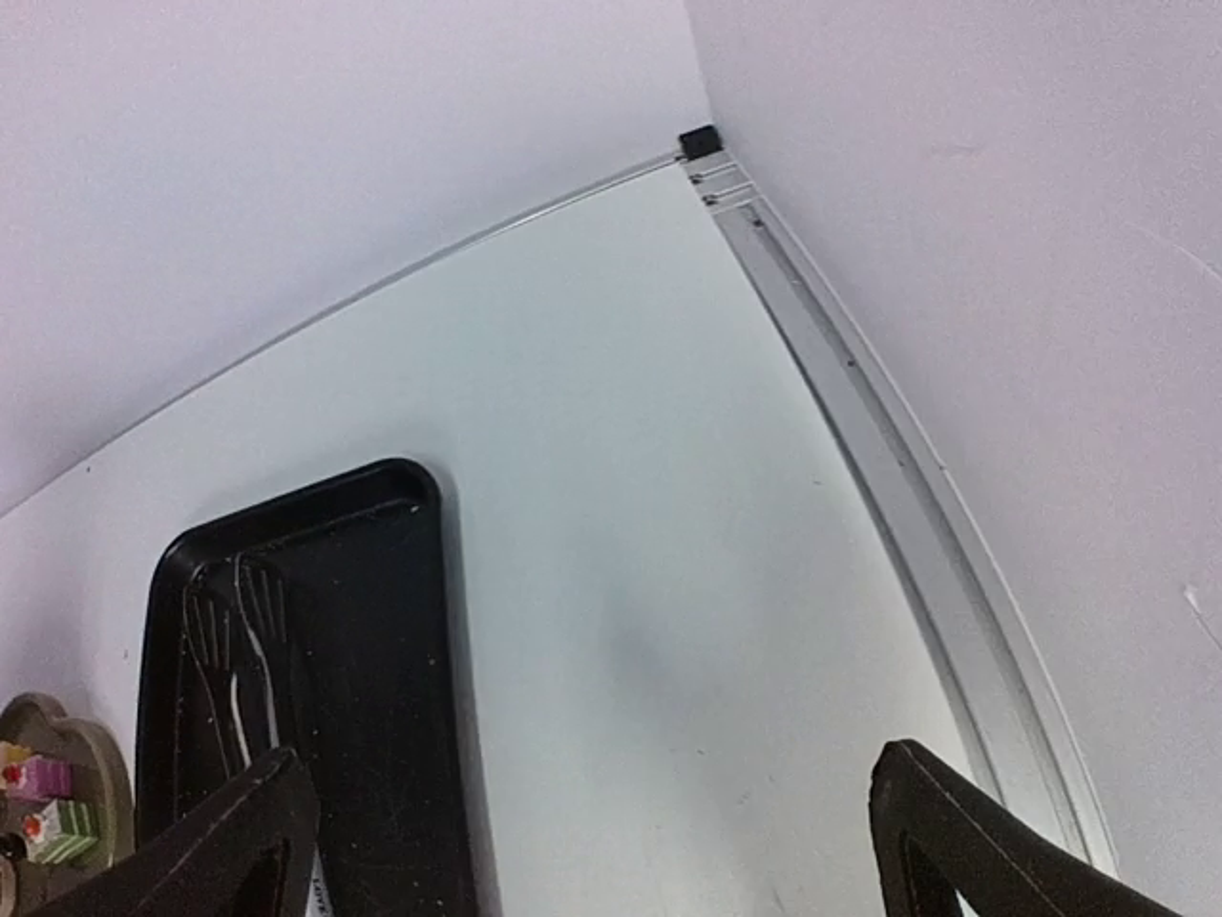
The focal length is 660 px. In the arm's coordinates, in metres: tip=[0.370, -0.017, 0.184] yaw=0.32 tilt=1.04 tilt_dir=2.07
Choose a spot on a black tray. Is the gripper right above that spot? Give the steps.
Black tray: pixel (354, 539)
Where the gripper would land: (729, 806)
Offset right in the image ≈ -0.207 m
Offset up in the image ≈ 0.154 m
Image right, in the arm's axes = (cos(yaw), sin(yaw)) = (cos(0.32), sin(0.32)) = (0.949, 0.315)
Image up, in the arm's axes = (-sin(yaw), cos(yaw)) = (-0.315, 0.949)
Move = offset right × image right + offset up × image up = -0.207 × (0.949, 0.315) + 0.154 × (-0.315, 0.949) = (-0.245, 0.081) m
Target = tip + move = (0.370, -0.017) + (-0.245, 0.081) = (0.125, 0.064) m
Distance to move = √((-0.245)² + 0.081²) = 0.258 m
Lined up (within 0.02 m)? 0.258 ≥ 0.02, so no
